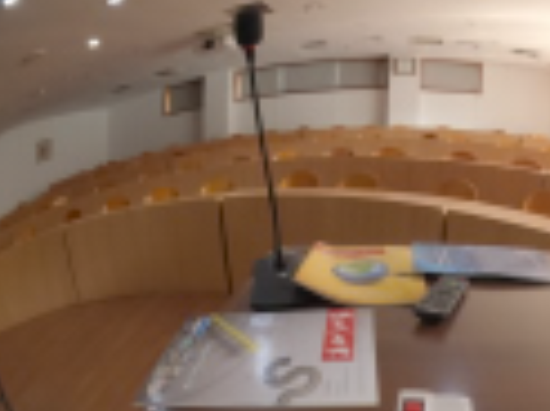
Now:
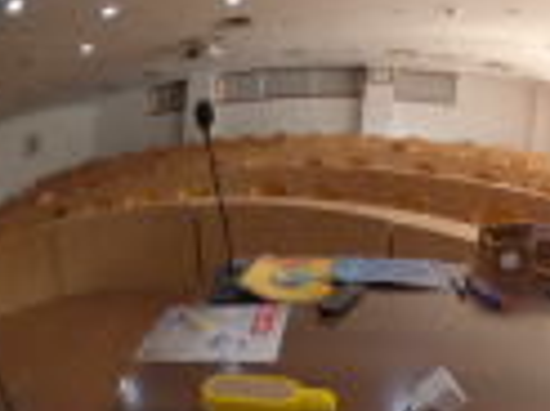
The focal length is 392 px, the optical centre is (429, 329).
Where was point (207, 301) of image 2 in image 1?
[249, 308]
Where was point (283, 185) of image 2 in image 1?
[315, 176]
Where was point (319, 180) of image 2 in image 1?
[353, 171]
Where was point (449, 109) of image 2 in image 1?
[476, 98]
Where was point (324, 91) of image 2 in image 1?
[346, 83]
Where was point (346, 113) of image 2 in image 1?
[371, 105]
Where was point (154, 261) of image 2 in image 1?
[176, 261]
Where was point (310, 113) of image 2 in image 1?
[334, 107]
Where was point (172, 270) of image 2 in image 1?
[196, 270]
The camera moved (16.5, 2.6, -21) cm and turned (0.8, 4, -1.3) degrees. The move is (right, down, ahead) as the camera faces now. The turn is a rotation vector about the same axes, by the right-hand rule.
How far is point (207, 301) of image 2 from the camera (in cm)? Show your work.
Same point in image 1: (249, 308)
Lens distortion: too large to triangulate
Depth ≈ 73.8 cm
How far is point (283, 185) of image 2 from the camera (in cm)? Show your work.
Same point in image 1: (315, 176)
Lens distortion: too large to triangulate
Depth ≈ 337.9 cm
